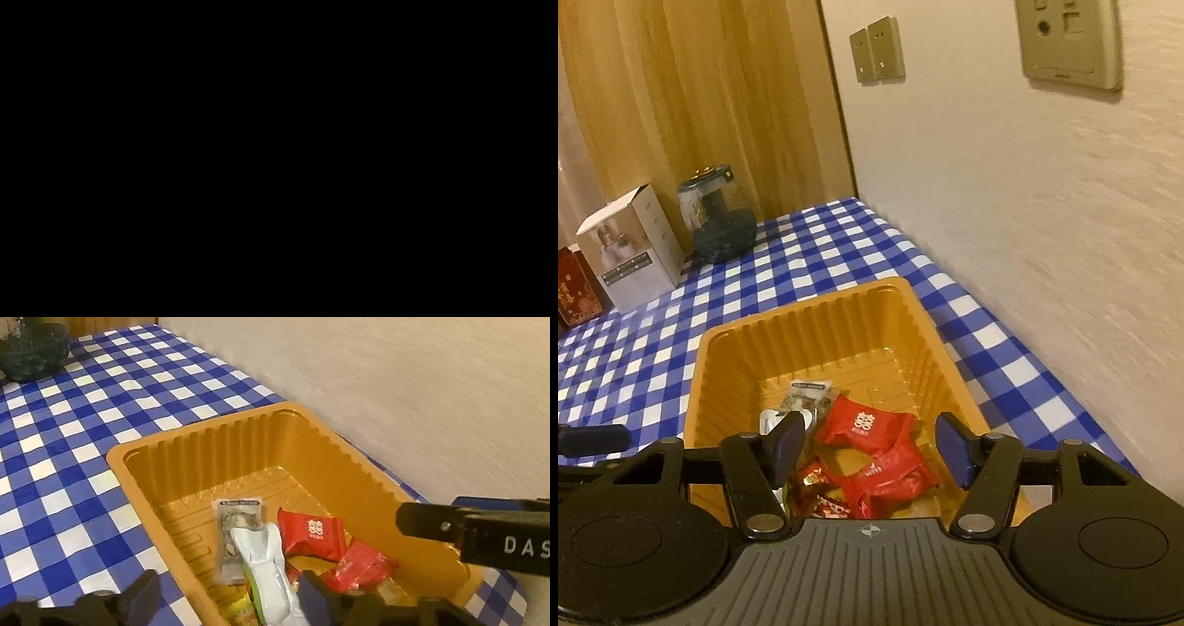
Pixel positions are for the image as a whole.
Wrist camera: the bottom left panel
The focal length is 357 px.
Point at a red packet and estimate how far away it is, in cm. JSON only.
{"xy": [310, 535], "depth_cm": 29.7}
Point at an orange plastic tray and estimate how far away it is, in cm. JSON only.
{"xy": [202, 432], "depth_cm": 32.4}
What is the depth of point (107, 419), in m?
0.425
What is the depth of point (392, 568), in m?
0.277
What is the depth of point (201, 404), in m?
0.470
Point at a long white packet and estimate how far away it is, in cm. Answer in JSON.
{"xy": [279, 599], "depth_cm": 24.1}
